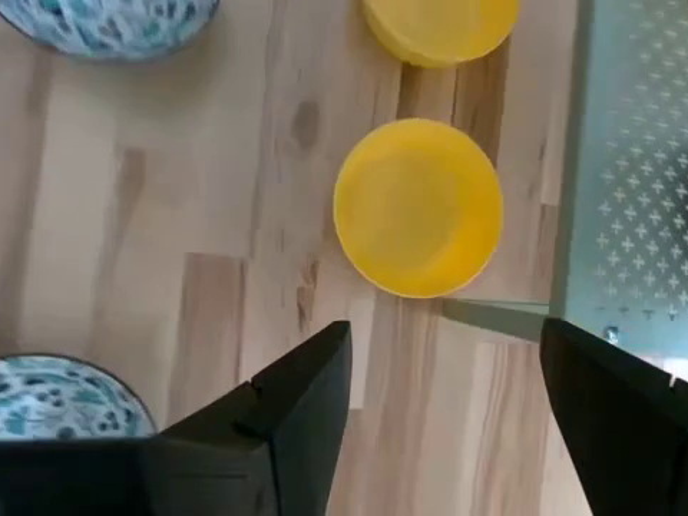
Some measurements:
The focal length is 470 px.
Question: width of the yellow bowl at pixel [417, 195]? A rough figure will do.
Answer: Side to side, the width of the yellow bowl at pixel [417, 195] is about 12 cm.

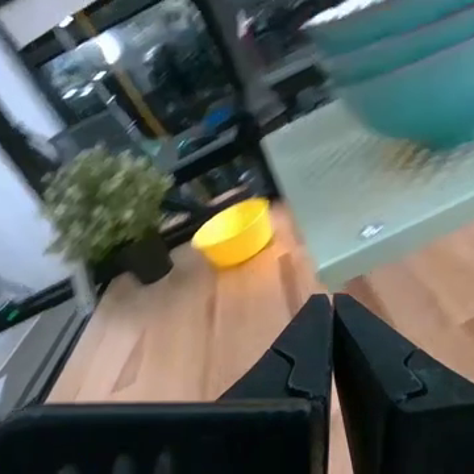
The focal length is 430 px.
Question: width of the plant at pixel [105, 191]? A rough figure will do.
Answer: Side to side, the width of the plant at pixel [105, 191] is about 16 cm.

